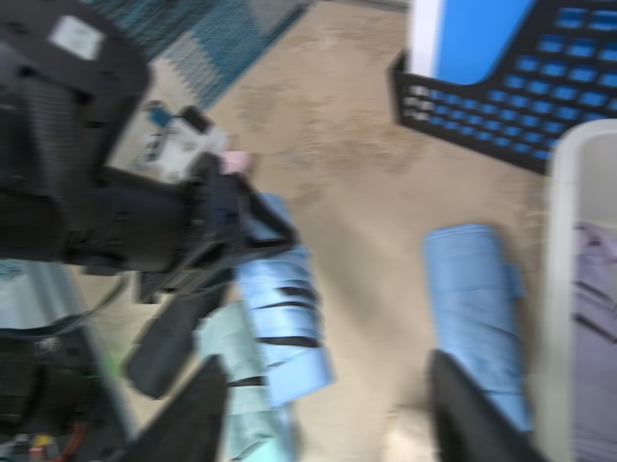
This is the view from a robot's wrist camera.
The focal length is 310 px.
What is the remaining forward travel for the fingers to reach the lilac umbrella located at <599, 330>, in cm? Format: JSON {"value_cm": 9.8}
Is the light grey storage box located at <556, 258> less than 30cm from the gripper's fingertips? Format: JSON {"value": true}
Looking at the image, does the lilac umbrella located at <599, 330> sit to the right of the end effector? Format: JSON {"value": true}
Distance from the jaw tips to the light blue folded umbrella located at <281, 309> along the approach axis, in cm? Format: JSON {"value_cm": 9.9}
